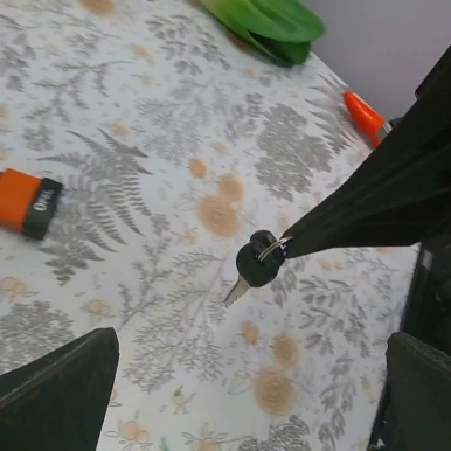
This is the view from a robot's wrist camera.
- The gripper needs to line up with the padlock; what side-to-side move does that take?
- left: 6.5 inches
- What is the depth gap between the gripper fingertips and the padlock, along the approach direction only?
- about 6.5 inches
